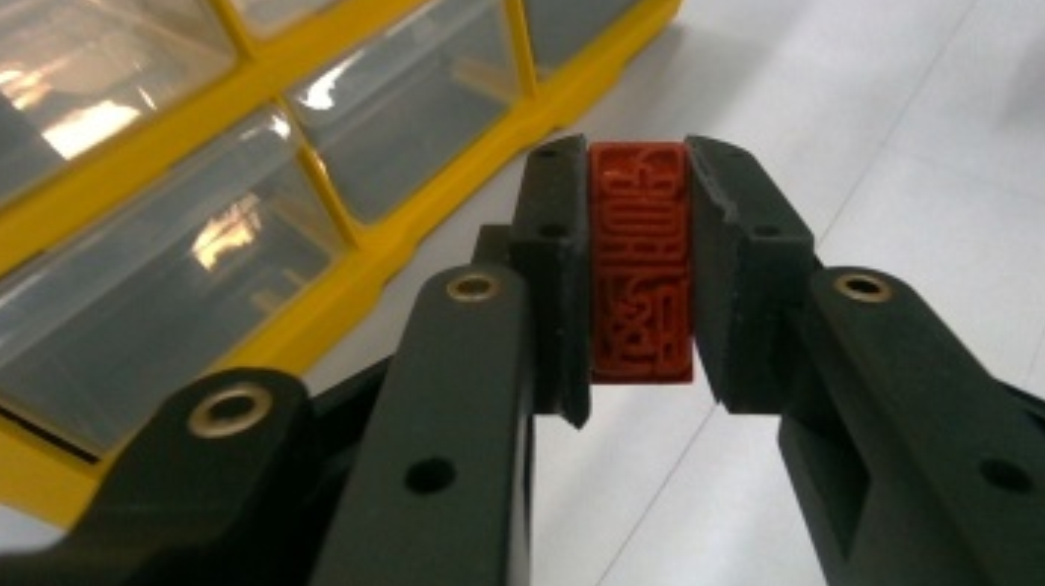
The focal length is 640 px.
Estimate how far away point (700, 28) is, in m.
0.415
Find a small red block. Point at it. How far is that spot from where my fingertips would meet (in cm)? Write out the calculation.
Where the fingertips would meet: at (616, 220), depth ≈ 10.8 cm
Small red block: at (637, 261), depth ≈ 10.5 cm
Ahead = object depth - fingertip depth = 10.5 - 10.8 = -0.3 cm
Right of the fingertips ≈ 0.3 cm
Down from the fingertips ≈ 0.7 cm
Distance = √(ahead² + right² + down²) = √((-0.3)² + 0.3² + 0.7²) = 0.8 cm
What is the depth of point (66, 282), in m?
0.180
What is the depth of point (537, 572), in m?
0.212
